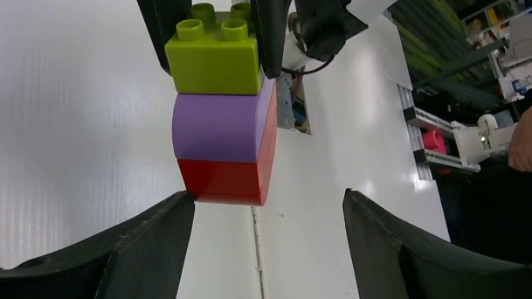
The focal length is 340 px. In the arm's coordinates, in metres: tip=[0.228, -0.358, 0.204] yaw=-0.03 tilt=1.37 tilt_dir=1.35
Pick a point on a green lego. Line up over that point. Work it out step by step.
Green lego: pixel (211, 51)
Spot straight below the gripper: (266, 198)
Gap right in the image: about -0.047 m
Gap up in the image: about 0.037 m
Image right, in the arm's axes = (cos(yaw), sin(yaw)) = (cos(-0.03), sin(-0.03)) = (1.000, -0.030)
Image up, in the arm's axes = (-sin(yaw), cos(yaw)) = (0.030, 1.000)
Move = gap right * image right + gap up * image up = -0.047 * (1.000, -0.030) + 0.037 * (0.030, 1.000) = (-0.046, 0.038) m
New position = tip + move = (0.228, -0.358) + (-0.046, 0.038) = (0.182, -0.320) m
Length of the move = sqrt((-0.046)^2 + 0.038^2) = 0.060 m
Already lined up (within 0.02 m)? 0.060 >= 0.02, so no
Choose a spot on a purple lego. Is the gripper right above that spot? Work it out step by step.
Purple lego: pixel (215, 127)
Spot straight below the gripper: (266, 198)
Gap right in the image: about -0.036 m
Gap up in the image: about 0.015 m
Image right, in the arm's axes = (cos(yaw), sin(yaw)) = (cos(-0.03), sin(-0.03)) = (1.000, -0.030)
Image up, in the arm's axes = (-sin(yaw), cos(yaw)) = (0.030, 1.000)
Move = gap right * image right + gap up * image up = -0.036 * (1.000, -0.030) + 0.015 * (0.030, 1.000) = (-0.036, 0.016) m
New position = tip + move = (0.228, -0.358) + (-0.036, 0.016) = (0.192, -0.342) m
Length of the move = sqrt((-0.036)^2 + 0.016^2) = 0.039 m
Lined up (within 0.02 m)? 0.039 >= 0.02, so no
